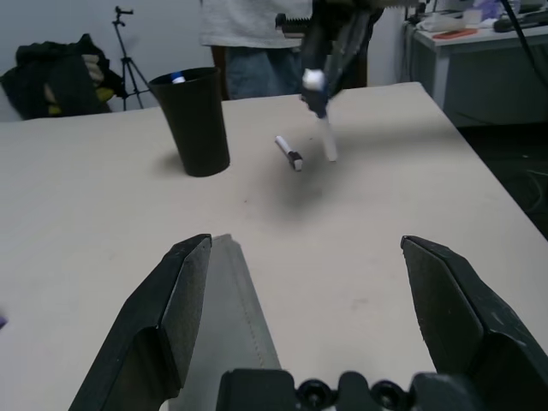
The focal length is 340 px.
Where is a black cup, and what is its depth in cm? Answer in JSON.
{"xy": [191, 103], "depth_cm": 35.7}
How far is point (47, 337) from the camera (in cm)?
23.2
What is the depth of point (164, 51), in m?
2.075
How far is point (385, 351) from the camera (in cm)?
18.9
